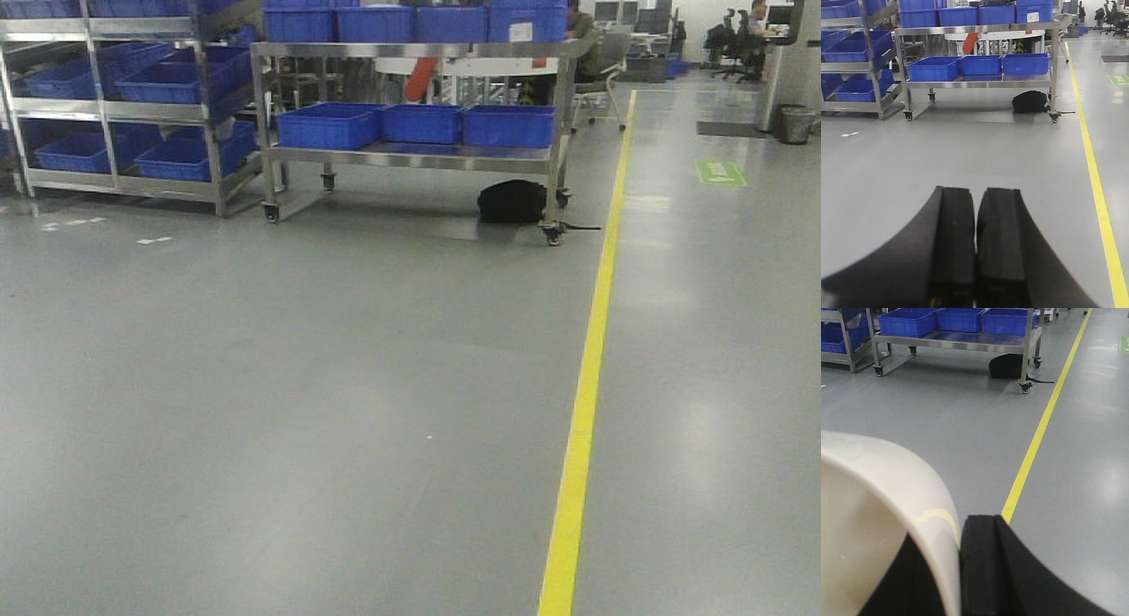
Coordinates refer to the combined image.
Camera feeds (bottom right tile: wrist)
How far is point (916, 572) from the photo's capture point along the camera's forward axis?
0.269 ft

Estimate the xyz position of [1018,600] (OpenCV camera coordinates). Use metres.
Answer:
(0.009, 0.029, 0.071)

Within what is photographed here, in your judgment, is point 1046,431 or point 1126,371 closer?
point 1046,431

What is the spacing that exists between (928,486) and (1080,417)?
2354 mm

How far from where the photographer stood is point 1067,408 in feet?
7.956

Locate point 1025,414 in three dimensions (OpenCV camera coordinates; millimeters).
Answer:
(351, -337, 2349)

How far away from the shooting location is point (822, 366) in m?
3.214

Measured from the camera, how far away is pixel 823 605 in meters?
0.154

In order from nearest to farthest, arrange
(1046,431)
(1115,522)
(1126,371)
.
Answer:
(1115,522) → (1046,431) → (1126,371)

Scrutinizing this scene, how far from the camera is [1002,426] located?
220.7cm

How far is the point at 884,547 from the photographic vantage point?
0.152 m

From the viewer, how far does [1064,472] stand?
180.4 centimetres

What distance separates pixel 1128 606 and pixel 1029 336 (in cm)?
189.3

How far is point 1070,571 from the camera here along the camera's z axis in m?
1.299

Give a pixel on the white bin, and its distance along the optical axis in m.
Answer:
[844,520], 0.150 m

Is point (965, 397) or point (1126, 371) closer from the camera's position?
point (965, 397)

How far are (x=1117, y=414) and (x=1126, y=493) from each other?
863 millimetres

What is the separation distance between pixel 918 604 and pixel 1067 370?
3.208 metres
